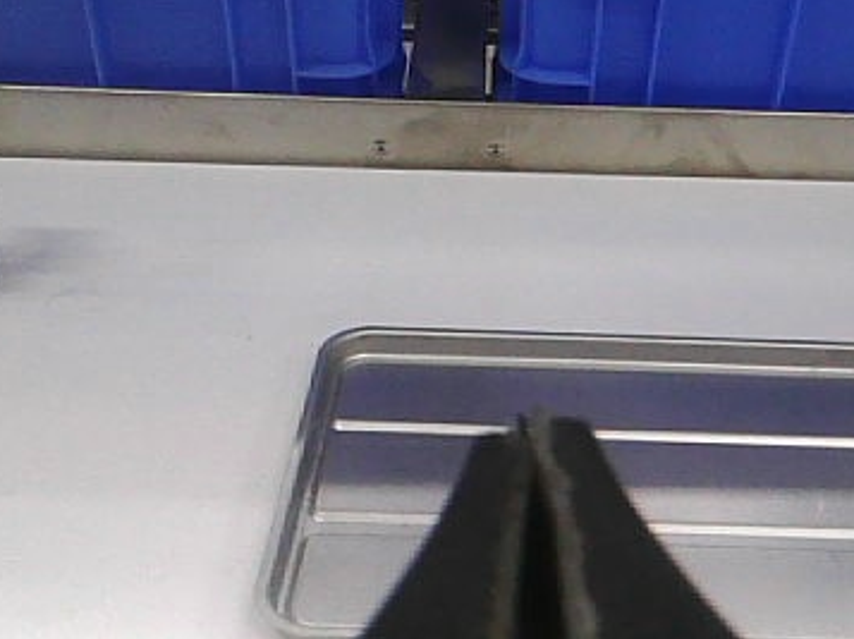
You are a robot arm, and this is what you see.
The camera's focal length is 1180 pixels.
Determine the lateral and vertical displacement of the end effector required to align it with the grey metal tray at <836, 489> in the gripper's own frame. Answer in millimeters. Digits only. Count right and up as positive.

[+102, -156]

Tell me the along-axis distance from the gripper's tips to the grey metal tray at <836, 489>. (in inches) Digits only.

9.1

